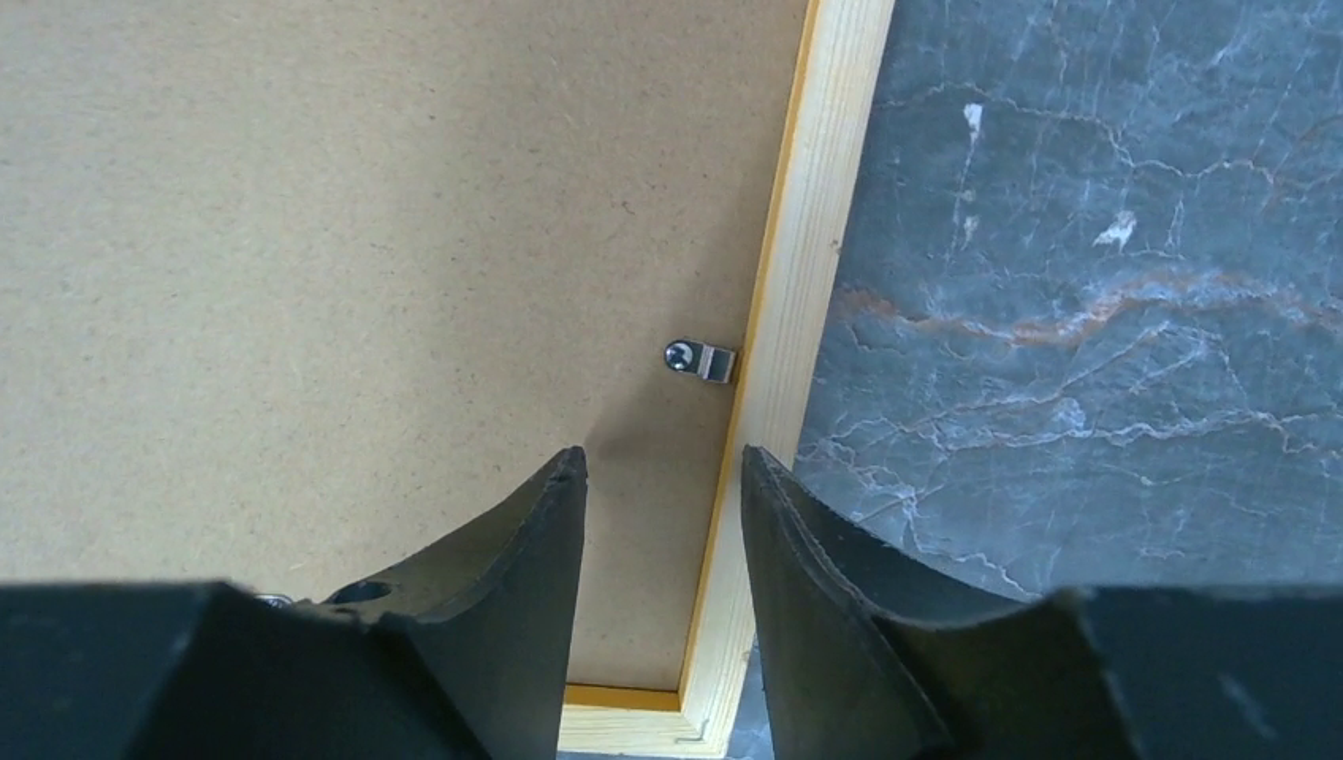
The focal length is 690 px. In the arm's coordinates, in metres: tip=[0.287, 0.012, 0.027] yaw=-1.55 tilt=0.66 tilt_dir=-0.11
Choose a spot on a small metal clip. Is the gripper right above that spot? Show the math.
Small metal clip: at (692, 357)
Going straight down, the gripper lands at: (658, 443)
Error right in the image ≈ 0.008 m
Error up in the image ≈ 0.021 m
Image right, in the arm's axes = (cos(yaw), sin(yaw)) = (cos(-1.55), sin(-1.55)) = (0.021, -1.000)
Image up, in the arm's axes = (-sin(yaw), cos(yaw)) = (1.000, 0.021)
Move = error right × image right + error up × image up = 0.008 × (0.021, -1.000) + 0.021 × (1.000, 0.021) = (0.021, -0.008) m
Target = tip + move = (0.287, 0.012) + (0.021, -0.008) = (0.308, 0.004) m
Distance to move = √(0.021² + (-0.008)²) = 0.022 m
Lined up (within 0.02 m)? 0.022 ≥ 0.02, so no
